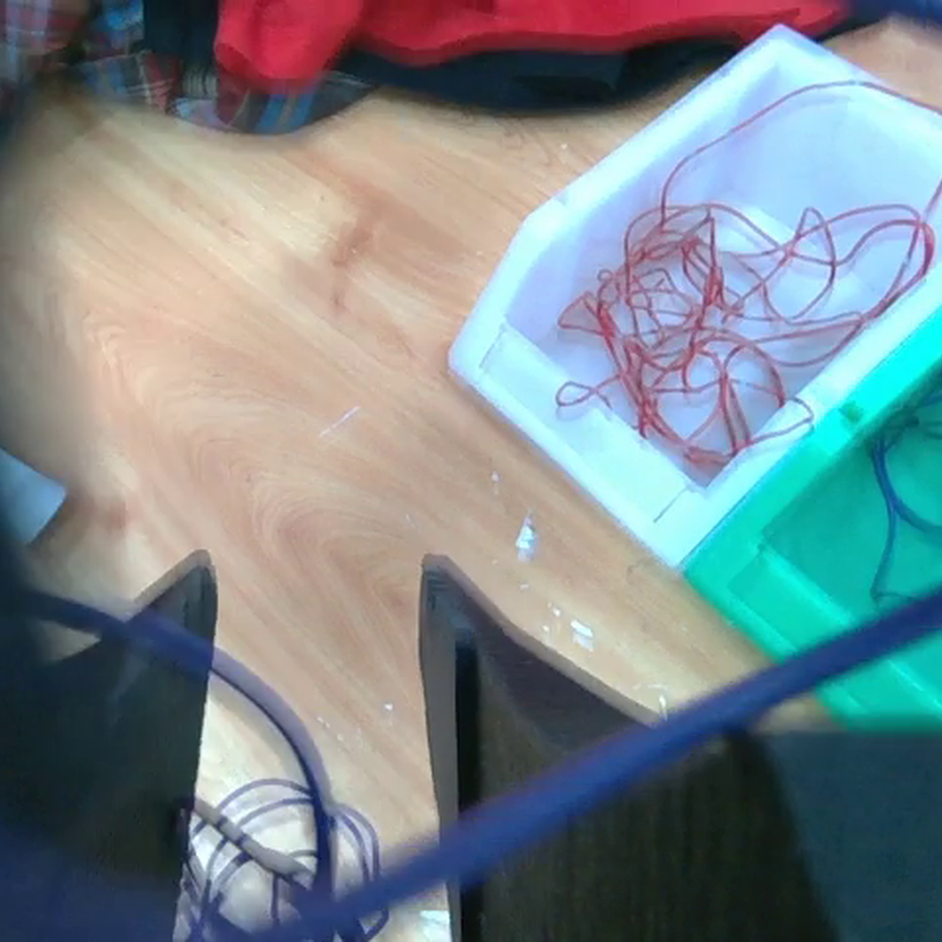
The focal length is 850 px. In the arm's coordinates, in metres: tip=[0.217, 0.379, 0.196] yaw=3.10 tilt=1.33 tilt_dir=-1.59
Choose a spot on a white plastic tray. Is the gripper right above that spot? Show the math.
White plastic tray: at (831, 157)
Going straight down, the gripper lands at: (390, 739)
Offset right in the image ≈ 0.187 m
Offset up in the image ≈ 0.216 m
Image right, in the arm's axes = (cos(yaw), sin(yaw)) = (cos(3.10), sin(3.10)) = (-0.999, 0.042)
Image up, in the arm's axes = (-sin(yaw), cos(yaw)) = (-0.042, -0.999)
Move = offset right * image right + offset up * image up = 0.187 * (-0.999, 0.042) + 0.216 * (-0.042, -0.999) = (-0.196, -0.208) m
Goal = tip + move = (0.217, 0.379) + (-0.196, -0.208) = (0.021, 0.171) m
Distance to move = sqrt((-0.196)^2 + (-0.208)^2) = 0.286 m
Lined up (within 0.02 m)? 0.286 >= 0.02, so no
